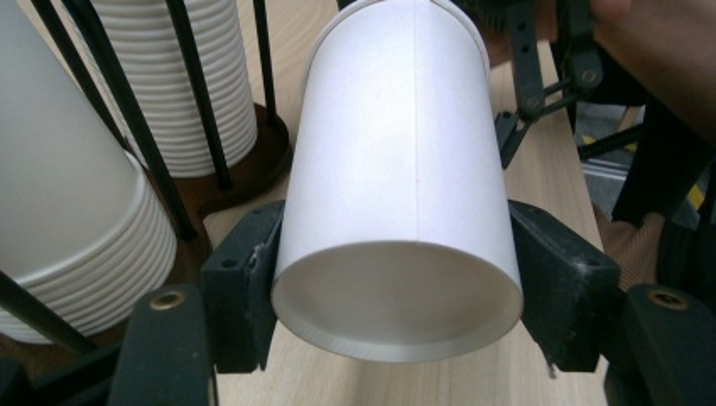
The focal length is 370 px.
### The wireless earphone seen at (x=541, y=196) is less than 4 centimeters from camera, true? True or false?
I can't answer that: there isn't a wireless earphone in the photo.

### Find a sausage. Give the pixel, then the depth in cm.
I don't see a sausage.

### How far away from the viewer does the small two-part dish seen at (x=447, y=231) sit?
No small two-part dish in view, so I can't say.

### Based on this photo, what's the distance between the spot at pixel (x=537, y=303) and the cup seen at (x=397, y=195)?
About 4.0 centimeters.

